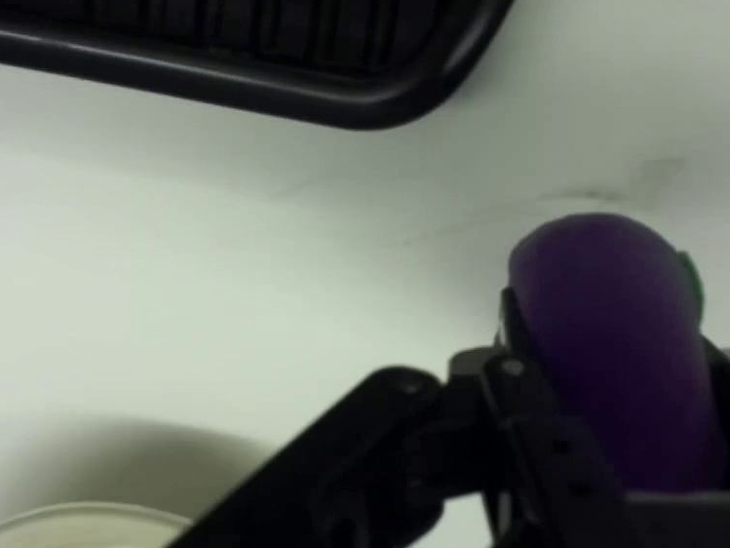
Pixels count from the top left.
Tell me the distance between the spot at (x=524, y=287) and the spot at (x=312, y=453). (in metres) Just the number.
0.072

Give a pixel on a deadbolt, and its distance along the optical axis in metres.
can't see any deadbolt

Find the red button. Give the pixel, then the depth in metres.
not in this picture

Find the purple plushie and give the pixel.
(x=618, y=315)

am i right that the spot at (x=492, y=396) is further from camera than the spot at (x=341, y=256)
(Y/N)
N

